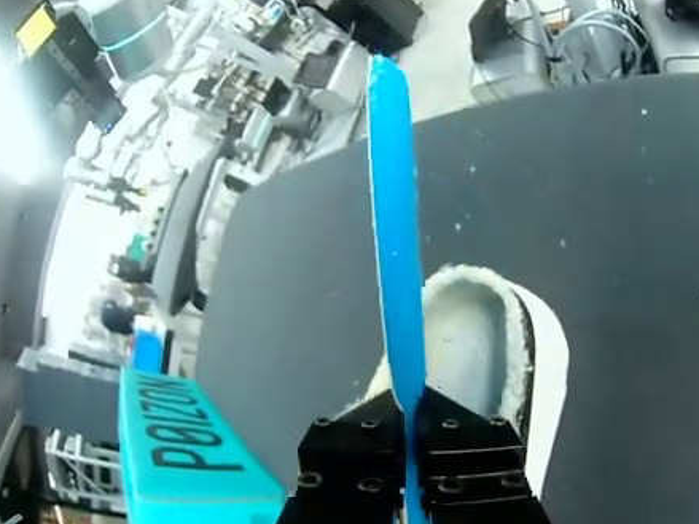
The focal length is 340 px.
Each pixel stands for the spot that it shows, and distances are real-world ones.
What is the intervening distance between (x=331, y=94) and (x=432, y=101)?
0.588m

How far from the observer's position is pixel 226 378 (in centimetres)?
45.5

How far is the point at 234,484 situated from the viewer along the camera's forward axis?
0.267 m

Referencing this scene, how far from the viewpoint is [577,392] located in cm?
12.6

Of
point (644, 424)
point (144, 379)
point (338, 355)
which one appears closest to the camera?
point (644, 424)

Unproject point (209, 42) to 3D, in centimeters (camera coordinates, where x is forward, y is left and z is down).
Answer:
(165.6, 94.9, -135.6)

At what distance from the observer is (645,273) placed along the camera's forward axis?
11.4 cm

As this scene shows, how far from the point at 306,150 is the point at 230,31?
3.152 feet

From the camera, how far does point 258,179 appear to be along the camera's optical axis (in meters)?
1.315

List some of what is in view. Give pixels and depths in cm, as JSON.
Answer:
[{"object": "insole", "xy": [392, 246], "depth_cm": 8.9}]

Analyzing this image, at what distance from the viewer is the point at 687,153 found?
4.01 inches

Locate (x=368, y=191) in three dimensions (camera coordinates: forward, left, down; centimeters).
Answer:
(31.0, -1.7, -6.5)

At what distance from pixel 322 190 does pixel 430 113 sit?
126.3cm

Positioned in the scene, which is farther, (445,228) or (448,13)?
(448,13)

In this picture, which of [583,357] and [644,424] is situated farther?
[583,357]

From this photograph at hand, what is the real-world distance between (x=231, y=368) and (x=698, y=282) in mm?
506

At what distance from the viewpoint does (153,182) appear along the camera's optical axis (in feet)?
11.675

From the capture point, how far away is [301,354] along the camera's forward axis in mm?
314
